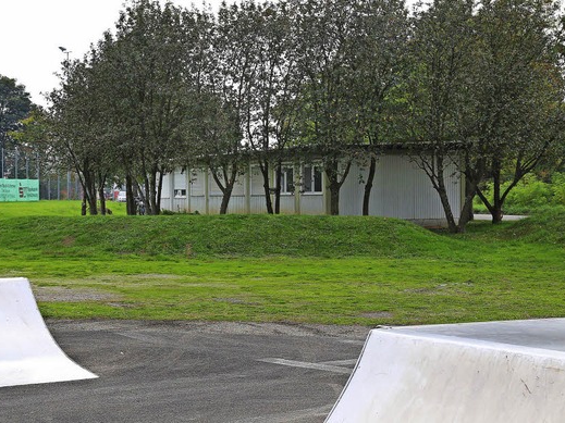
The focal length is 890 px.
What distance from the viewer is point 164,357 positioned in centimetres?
1002

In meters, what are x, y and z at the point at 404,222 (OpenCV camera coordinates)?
(4.18, 0.37, 30.75)

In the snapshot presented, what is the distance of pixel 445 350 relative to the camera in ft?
15.8

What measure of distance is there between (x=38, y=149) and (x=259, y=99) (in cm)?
1438

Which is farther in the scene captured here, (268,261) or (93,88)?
(93,88)

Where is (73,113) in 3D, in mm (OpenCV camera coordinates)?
(-9494, -4451, 40464)

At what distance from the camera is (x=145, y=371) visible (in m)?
9.16

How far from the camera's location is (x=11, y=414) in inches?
284

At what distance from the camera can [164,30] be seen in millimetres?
37325

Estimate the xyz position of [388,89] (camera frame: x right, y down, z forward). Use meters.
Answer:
(4.19, -4.84, 35.61)

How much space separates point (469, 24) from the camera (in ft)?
108

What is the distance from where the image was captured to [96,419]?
7045 mm

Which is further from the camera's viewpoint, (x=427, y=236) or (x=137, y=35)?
(x=137, y=35)

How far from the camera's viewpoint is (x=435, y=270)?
23.3m

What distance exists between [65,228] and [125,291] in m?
14.6

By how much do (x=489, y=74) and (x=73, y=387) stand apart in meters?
26.4

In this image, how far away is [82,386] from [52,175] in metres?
56.2

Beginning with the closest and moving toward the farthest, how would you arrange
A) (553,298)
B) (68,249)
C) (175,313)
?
(175,313) < (553,298) < (68,249)

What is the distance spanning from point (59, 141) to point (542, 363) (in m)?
40.5

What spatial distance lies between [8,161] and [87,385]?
61.4 metres

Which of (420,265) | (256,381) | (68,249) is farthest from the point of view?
(68,249)

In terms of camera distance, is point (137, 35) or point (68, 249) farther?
point (137, 35)

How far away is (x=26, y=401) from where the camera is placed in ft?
25.4
